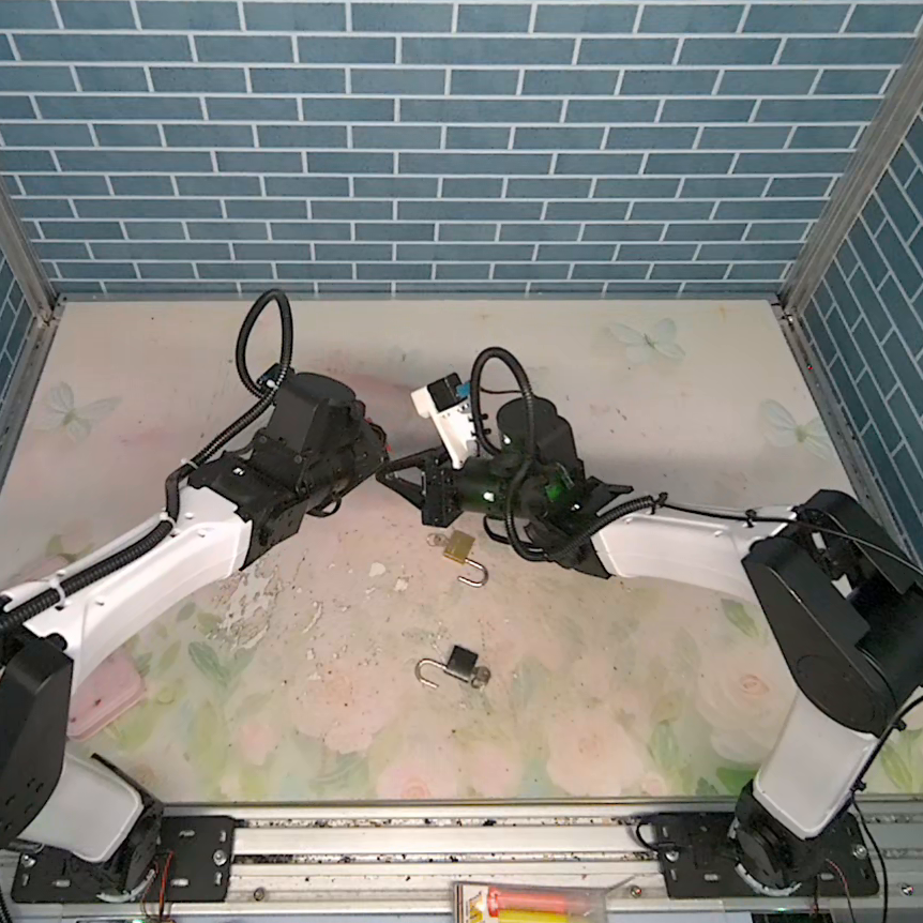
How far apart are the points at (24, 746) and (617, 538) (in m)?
0.457
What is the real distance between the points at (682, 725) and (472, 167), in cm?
72.9
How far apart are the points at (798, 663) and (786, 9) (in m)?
0.766
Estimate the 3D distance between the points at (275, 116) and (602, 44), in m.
0.417
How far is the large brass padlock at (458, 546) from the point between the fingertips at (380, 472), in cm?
16.6
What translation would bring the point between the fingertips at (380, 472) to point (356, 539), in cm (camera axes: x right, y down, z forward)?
-3.2, 9.6, 10.7
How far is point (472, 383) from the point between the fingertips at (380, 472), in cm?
16.3
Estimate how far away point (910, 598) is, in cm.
50.8
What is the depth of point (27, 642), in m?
0.436
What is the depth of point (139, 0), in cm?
91.5
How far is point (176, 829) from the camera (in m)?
0.764
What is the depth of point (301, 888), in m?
0.742
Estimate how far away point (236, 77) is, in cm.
98.4
